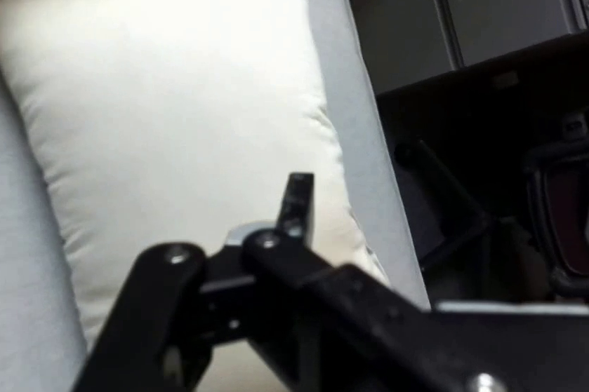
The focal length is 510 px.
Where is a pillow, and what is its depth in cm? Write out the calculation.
Location: (157, 57)
Edge pixels: (41, 166), (324, 93)
Size in pixels = sqrt((324 - 41)^2 + (166 - 93)^2) = 292 px
Actual size: about 22.5 cm
Depth = focal length * actual size / size in pixels = 510 * 22.5 / 292 = 39.3 cm
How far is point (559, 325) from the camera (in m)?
0.09
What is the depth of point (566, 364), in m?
0.08
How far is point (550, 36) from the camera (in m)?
1.33
